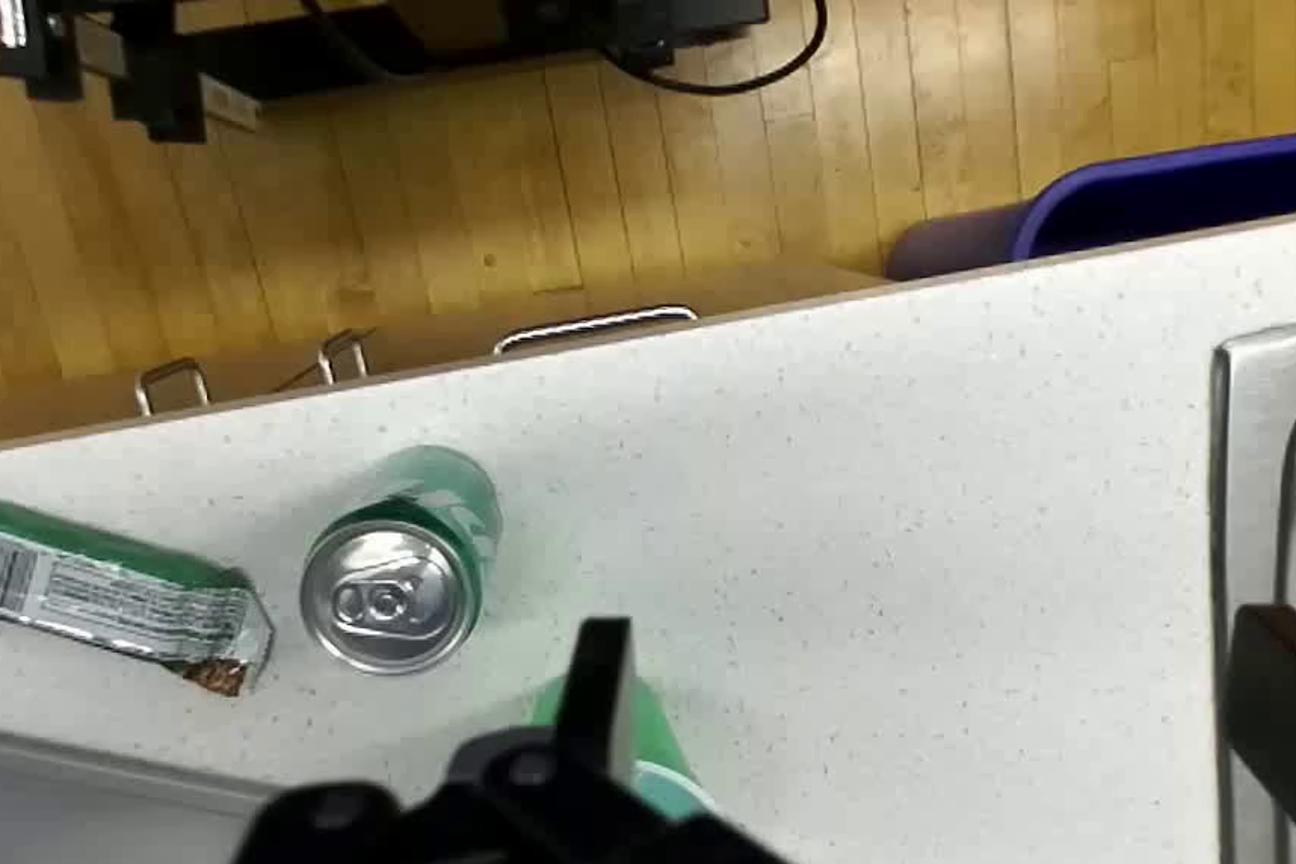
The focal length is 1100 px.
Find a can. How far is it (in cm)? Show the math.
Location: (402, 556)
Endpoints: (351, 511), (474, 625)
Apparent span = √((474 - 351)² + (625 - 511)²) = 168 px
Real span ≈ 5.2 cm
Depth = focal length × real span / apparent span = 1100 × 5.2 / 168 = 34.0 cm
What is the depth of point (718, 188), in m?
1.245
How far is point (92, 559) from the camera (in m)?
0.413
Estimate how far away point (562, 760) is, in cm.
11.4
